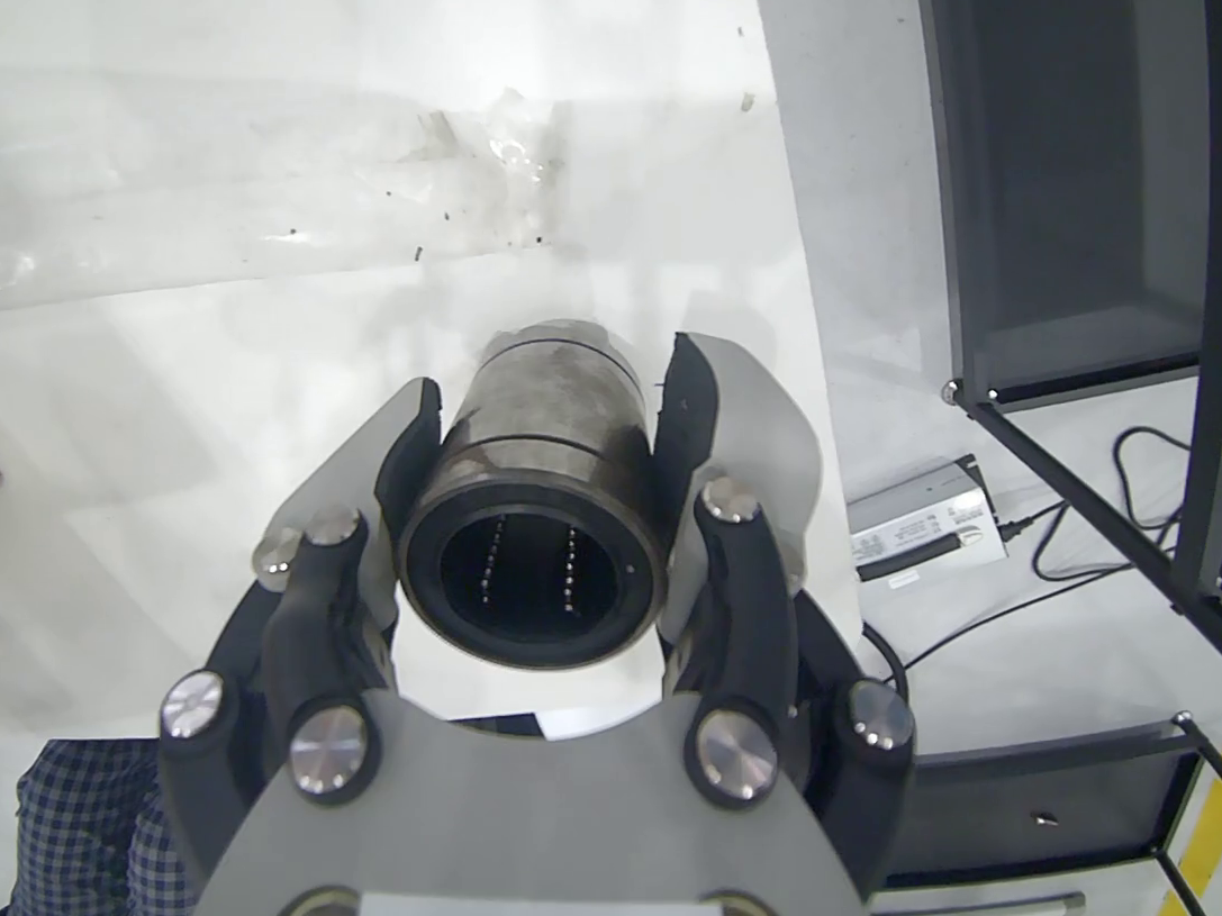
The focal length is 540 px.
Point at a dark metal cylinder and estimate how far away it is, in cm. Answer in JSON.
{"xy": [531, 553], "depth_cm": 10.5}
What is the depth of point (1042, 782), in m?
0.901
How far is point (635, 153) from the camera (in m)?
0.137
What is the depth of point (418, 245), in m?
0.143
